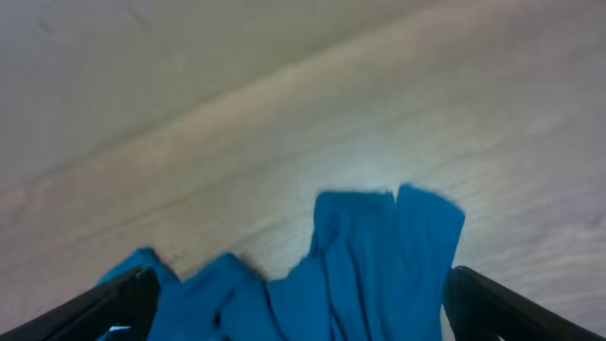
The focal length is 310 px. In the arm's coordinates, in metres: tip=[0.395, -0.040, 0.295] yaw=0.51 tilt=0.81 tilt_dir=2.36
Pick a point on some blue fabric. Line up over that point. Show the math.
Blue fabric: at (358, 293)
Going straight down, the gripper lands at: (369, 279)
Offset right in the picture: about -0.013 m
Offset up in the picture: about -0.016 m
Picture right, in the arm's axes = (cos(yaw), sin(yaw)) = (cos(0.51), sin(0.51)) = (0.873, 0.488)
Picture up, in the arm's axes = (-sin(yaw), cos(yaw)) = (-0.488, 0.873)
Move = offset right * picture right + offset up * picture up = -0.013 * (0.873, 0.488) + (-0.016) * (-0.488, 0.873) = (-0.004, -0.020) m
Goal = tip + move = (0.395, -0.040) + (-0.004, -0.020) = (0.391, -0.060) m
Length of the move = sqrt((-0.004)^2 + (-0.020)^2) = 0.02040 m
Lined up before moving (within 0.02 m)? 0.02040 >= 0.02, so no
